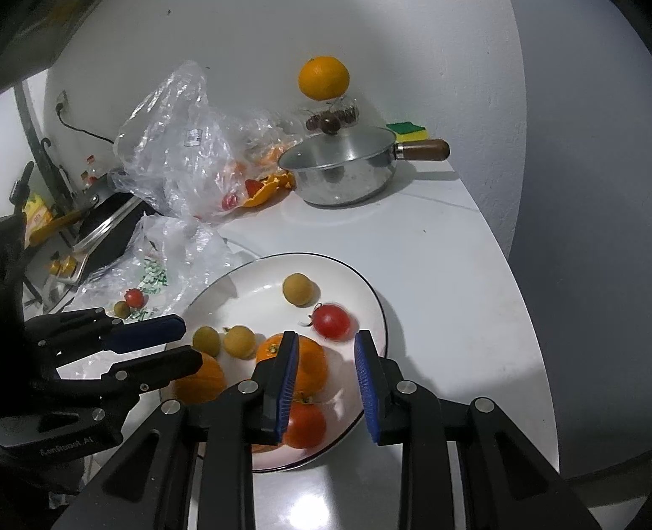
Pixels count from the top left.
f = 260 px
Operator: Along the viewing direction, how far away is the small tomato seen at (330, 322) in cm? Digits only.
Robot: 16.9
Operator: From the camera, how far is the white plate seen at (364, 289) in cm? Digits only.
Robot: 18.1
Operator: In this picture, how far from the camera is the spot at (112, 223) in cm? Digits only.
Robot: 39.6
